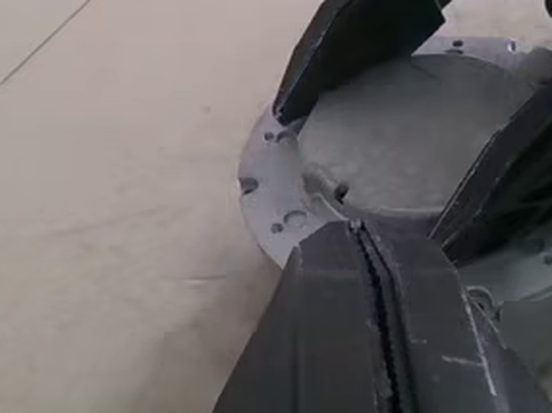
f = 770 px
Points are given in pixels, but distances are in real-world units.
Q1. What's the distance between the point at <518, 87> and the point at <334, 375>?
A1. Straight line: 0.128 meters.

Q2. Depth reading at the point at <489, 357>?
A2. Depth: 0.066 meters.

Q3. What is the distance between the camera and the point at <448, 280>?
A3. Estimated at 0.076 meters.

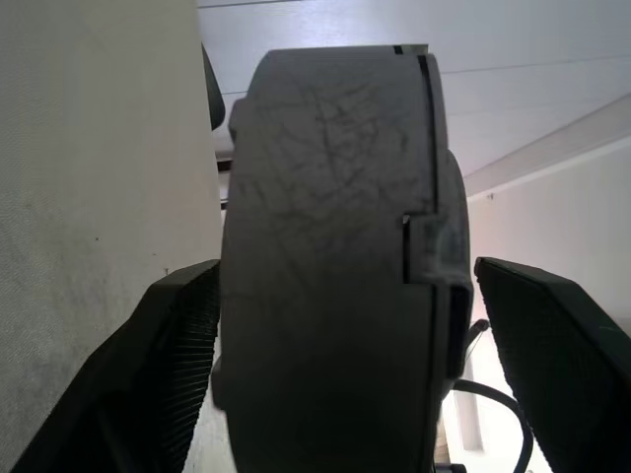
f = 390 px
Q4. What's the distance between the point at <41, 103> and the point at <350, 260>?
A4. Straight line: 0.180 meters.

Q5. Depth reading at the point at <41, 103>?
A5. Depth: 0.173 meters.

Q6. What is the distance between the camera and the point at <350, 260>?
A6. Estimated at 0.066 meters.

